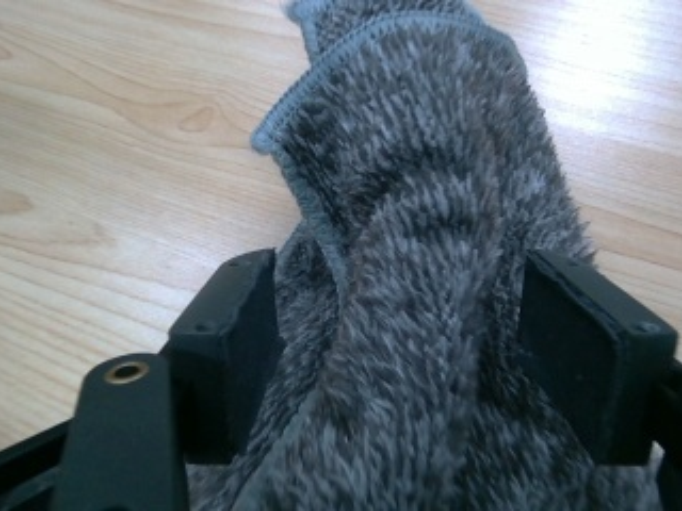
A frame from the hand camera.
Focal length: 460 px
Q: Is the surface at 604,196 nearer the camera than the surface at 33,105, or is it the reverse?
A: The surface at 604,196.
Q: Compare the surface at 423,216 with the surface at 3,390: which one is closer to the camera?
A: The surface at 423,216.
Q: Which object has the greater depth, the surface at 640,294 or the surface at 597,292?
A: The surface at 640,294.
Q: Say how far the surface at 640,294 is from the surface at 604,196.
A: 3.7 centimeters.
Q: Length of the straight line joining the surface at 33,105 and the surface at 423,216?
A: 19.4 centimeters.
Q: Less than 10 centimeters from the camera: is that where the surface at 199,24 is?
A: No.
Q: dist the surface at 199,24 to the surface at 597,292?
A: 21.1 centimeters.
